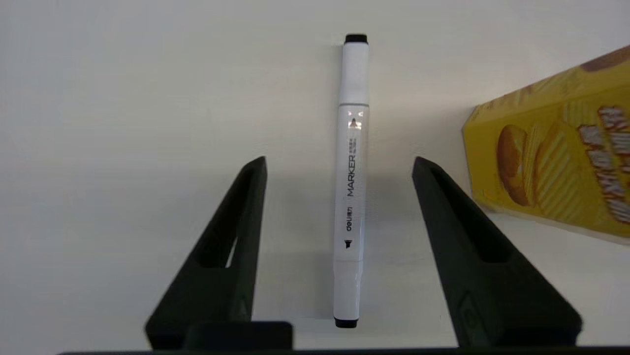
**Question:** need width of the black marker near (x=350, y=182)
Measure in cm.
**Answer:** 1.6

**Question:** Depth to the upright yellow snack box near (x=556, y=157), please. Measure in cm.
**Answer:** 10.6

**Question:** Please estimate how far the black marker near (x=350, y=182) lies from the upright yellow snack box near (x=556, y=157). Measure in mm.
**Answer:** 91

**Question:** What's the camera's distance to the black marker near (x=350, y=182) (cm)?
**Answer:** 17.1

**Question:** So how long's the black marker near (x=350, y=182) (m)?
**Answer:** 0.163

